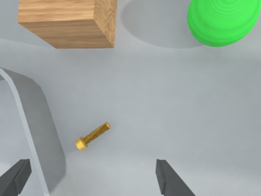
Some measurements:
Quick sanity check: is the bolt at pixel (x=91, y=136) closer than 24 mm to the end effector tips? True or false?
False.
teleop check: sideways distance from claw to the ball at pixel (x=222, y=20) (millimeters)?
Estimate: 70 mm right.
Compute the x-y correction (gripper frame, no approach) needed to point the gripper at the cube at pixel (x=71, y=22). [millimeters]
Adjust 14 mm left and 73 mm up.
need the TCP aimed at the ball at pixel (x=222, y=20), camera frame up or down?
Up.
what depth is the cube at pixel (x=71, y=22) at
[millimeters]
About 131 mm from the camera.
